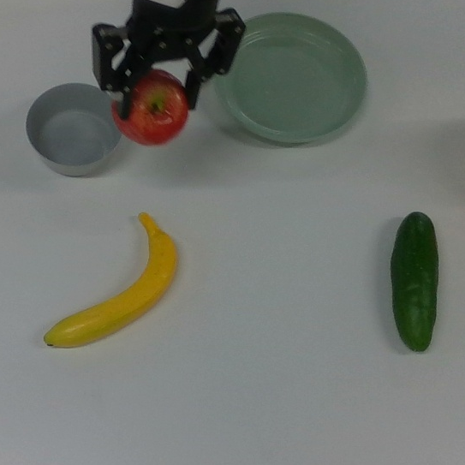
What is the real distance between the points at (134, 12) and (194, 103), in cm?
13.3
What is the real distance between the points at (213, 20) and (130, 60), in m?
0.08
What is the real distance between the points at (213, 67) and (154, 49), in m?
0.08
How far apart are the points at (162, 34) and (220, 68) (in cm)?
8.3
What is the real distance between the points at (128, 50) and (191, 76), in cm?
7.6
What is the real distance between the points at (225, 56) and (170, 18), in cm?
10.3
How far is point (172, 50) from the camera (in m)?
0.69
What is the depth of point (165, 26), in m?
0.64
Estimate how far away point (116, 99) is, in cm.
72.5
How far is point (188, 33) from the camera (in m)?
0.68
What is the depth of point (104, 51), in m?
0.67
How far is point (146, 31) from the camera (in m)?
0.67
